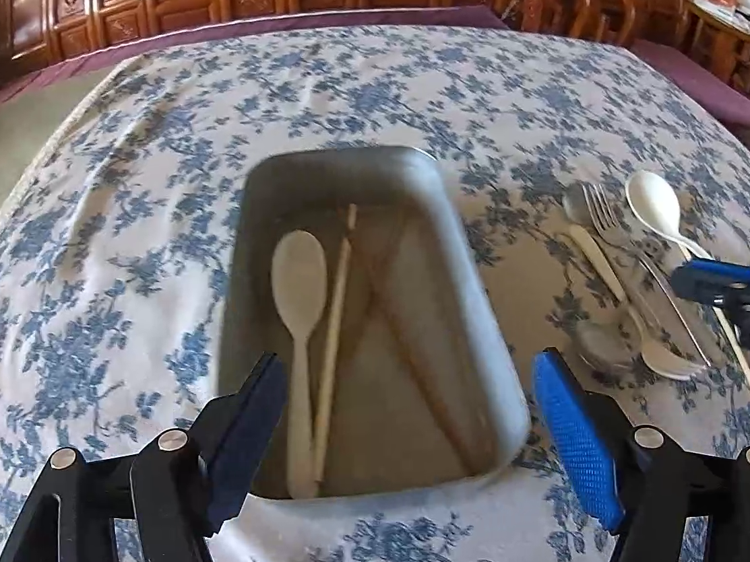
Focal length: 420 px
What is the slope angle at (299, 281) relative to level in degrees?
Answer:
20
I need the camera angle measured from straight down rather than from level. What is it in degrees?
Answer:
39
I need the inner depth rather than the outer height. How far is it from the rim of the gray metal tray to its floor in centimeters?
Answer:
5
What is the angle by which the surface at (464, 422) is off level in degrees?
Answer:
2
